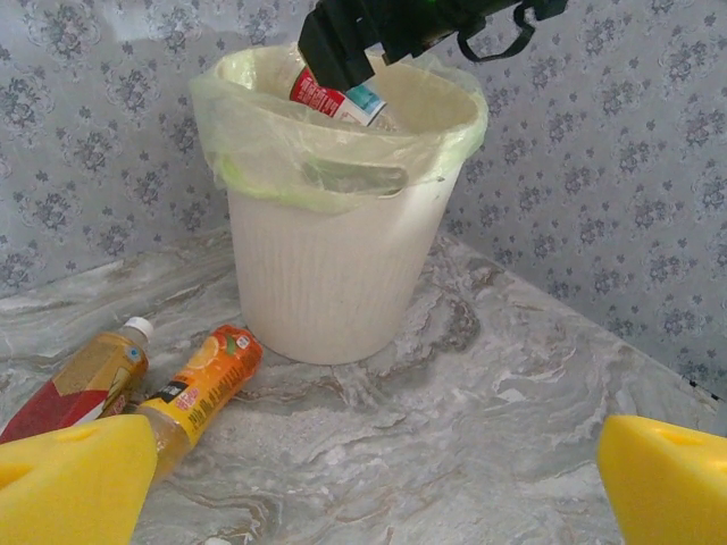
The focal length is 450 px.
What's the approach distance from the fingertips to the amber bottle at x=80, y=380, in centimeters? Approx. 25 centimeters
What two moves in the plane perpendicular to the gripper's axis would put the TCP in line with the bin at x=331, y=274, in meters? Left 0.04 meters, then down 0.12 meters
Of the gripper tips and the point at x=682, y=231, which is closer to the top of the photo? The point at x=682, y=231
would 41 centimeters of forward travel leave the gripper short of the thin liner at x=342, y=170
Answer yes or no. No
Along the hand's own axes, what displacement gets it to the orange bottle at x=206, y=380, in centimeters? Left 16 centimeters, then down 21 centimeters, then forward 27 centimeters
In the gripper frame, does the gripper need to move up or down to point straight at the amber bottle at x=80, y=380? Down
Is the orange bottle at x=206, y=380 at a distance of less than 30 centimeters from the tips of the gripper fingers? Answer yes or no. No
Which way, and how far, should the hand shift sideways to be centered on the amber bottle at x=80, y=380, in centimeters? Left 26 centimeters
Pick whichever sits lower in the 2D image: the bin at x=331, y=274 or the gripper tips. The gripper tips
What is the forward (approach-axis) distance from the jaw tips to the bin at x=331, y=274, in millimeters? Approx. 325 millimeters
